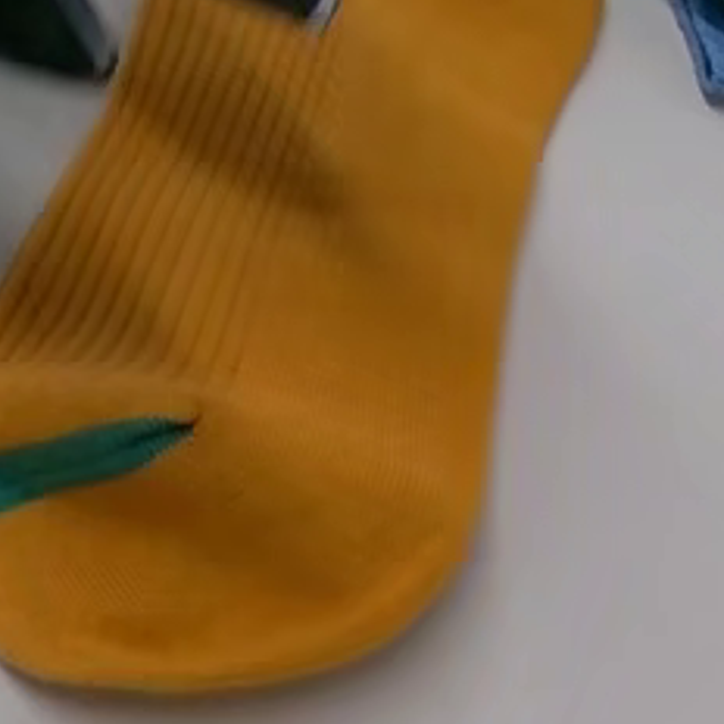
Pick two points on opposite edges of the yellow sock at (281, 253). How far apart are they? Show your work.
Actual size ≈ 7.7 cm
Edge pixels: (90, 146), (496, 373)
Size in pixels = √((496 − 90)² + (373 − 146)²) = 465 px
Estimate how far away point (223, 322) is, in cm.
18.7
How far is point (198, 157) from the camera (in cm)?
20.4
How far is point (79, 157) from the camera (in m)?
0.20
